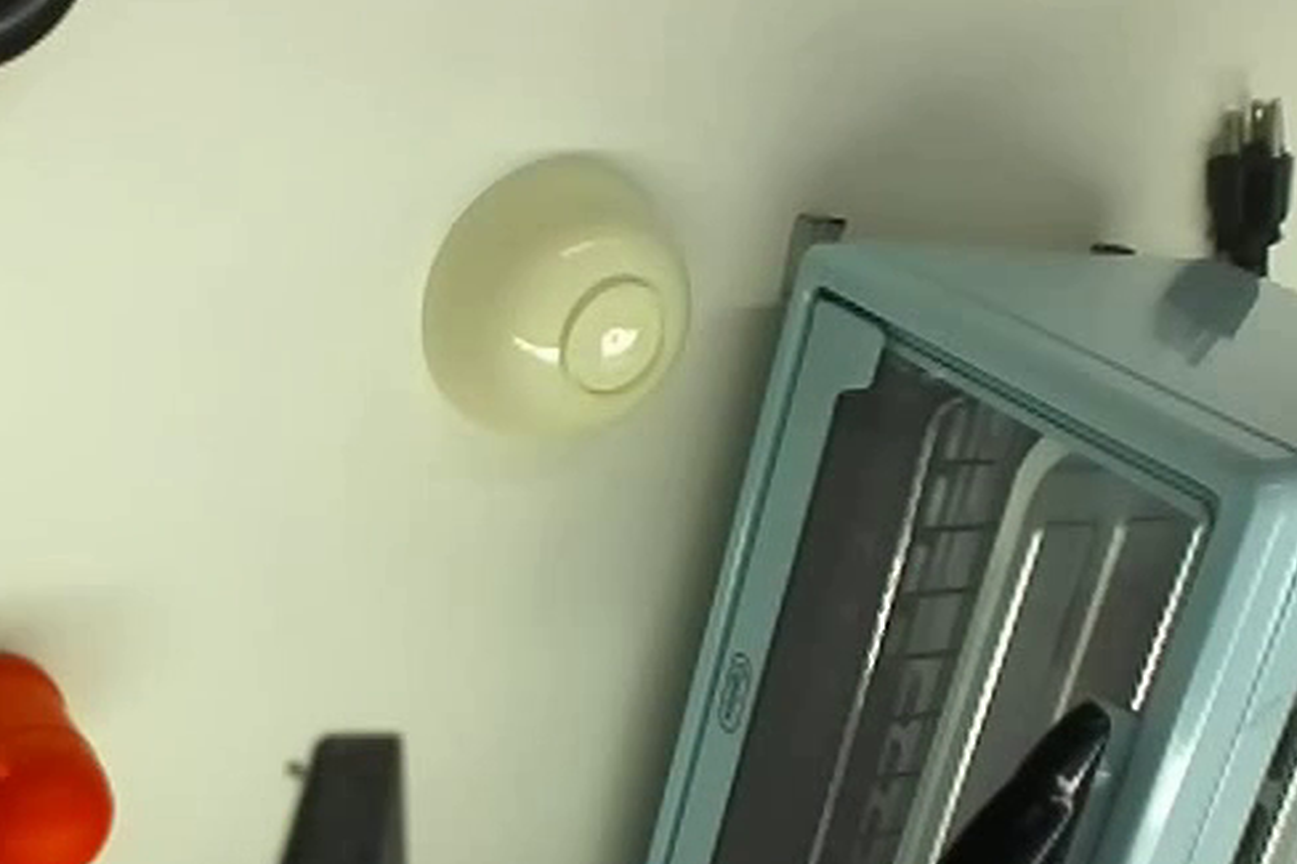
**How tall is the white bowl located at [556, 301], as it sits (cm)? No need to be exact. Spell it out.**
three centimetres

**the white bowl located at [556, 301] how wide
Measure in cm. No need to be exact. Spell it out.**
seven centimetres

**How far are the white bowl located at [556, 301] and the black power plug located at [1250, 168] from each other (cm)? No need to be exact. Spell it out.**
twenty-nine centimetres

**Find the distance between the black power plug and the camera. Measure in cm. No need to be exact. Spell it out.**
sixty-eight centimetres

